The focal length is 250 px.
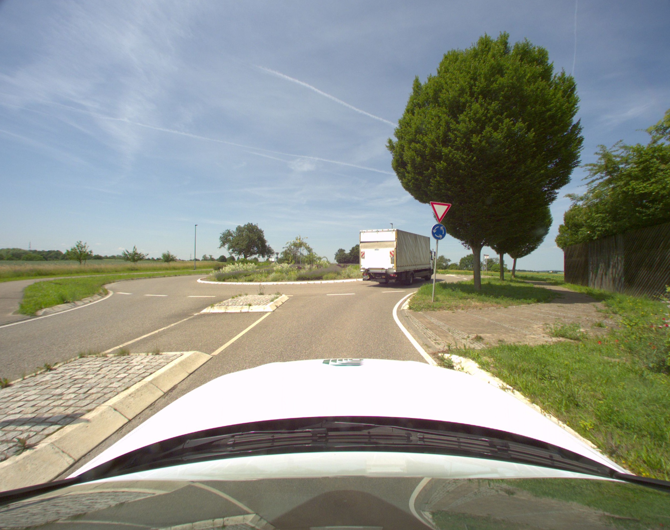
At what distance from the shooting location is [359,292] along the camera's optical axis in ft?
43.5

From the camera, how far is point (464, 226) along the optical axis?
1052cm

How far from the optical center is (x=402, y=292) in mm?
13472

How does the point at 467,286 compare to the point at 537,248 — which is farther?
the point at 537,248

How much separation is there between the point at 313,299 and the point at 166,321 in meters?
5.30

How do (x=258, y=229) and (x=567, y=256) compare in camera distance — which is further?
(x=258, y=229)

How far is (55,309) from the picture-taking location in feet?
28.2

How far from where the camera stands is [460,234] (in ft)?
36.2

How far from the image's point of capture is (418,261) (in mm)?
18492

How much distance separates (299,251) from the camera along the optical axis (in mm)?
30687

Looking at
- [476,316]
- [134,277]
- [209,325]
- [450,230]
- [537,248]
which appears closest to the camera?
[209,325]

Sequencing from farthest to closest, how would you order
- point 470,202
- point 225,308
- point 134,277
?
point 134,277, point 470,202, point 225,308

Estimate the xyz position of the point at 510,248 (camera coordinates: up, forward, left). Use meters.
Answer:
(1.07, 17.56, -12.00)

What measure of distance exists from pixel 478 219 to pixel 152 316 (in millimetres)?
11850

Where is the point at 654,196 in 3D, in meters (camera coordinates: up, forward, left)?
(2.38, 9.08, -11.41)

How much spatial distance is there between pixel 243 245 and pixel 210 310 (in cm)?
6085

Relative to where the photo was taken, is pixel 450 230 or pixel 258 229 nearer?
pixel 450 230

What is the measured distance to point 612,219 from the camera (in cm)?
1236

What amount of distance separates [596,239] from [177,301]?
72.8ft

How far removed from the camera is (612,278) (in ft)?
42.2

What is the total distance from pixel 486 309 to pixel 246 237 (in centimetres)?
6535

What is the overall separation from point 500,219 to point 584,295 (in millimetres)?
6119

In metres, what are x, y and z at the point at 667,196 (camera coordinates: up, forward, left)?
(2.33, 8.84, -11.54)
